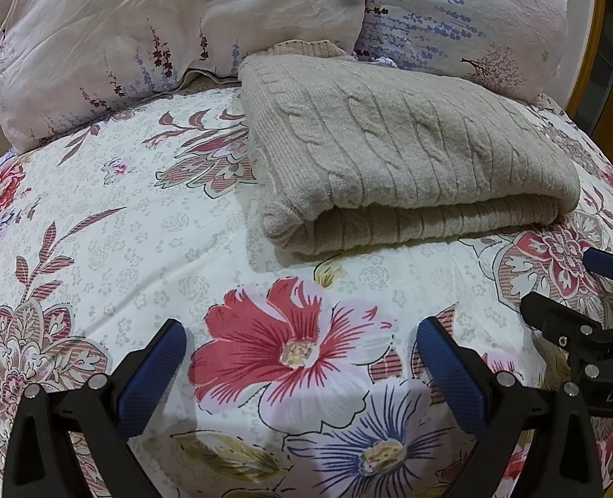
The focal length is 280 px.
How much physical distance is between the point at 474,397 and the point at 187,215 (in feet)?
0.509

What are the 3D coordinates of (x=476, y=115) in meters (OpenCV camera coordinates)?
(0.100, -0.078, 0.127)

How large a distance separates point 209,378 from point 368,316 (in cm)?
6.9

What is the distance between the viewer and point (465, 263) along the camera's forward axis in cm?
12.8

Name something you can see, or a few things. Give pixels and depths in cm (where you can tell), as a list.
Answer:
- beige cable-knit sweater [399, 149]
- flowered bedspread [123, 239]: 13.3 cm

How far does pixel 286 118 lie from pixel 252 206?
0.169 ft

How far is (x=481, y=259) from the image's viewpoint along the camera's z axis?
0.130 metres

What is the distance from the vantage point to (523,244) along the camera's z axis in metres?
0.137

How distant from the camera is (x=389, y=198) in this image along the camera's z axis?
0.382 feet

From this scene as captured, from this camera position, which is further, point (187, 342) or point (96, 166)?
point (96, 166)

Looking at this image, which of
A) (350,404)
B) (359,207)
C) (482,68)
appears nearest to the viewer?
(350,404)

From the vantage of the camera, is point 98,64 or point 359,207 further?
point 98,64

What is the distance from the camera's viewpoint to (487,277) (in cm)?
12.3

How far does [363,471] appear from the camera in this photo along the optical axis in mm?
74

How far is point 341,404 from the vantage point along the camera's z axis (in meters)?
0.090

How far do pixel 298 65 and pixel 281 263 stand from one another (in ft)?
0.421

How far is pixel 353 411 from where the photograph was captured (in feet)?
0.291

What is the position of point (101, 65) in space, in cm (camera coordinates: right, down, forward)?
(-23.2, -20.8, 19.7)
